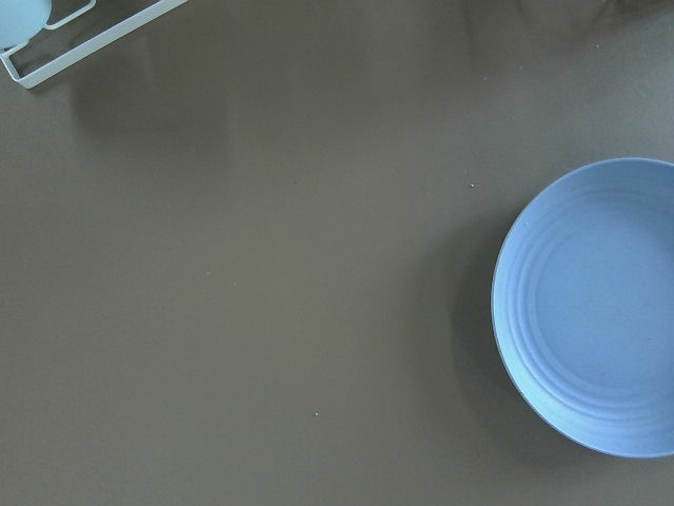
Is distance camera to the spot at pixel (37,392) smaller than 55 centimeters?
Yep
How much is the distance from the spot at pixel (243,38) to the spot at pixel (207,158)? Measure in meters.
Roughly 0.104 meters
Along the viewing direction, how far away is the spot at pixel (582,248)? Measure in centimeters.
Roughly 39.6 centimeters
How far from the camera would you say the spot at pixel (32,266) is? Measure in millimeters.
Roughly 385 millimeters
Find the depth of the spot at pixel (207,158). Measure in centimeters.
Roughly 39.5 centimeters
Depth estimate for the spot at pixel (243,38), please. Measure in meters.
Roughly 0.403 meters
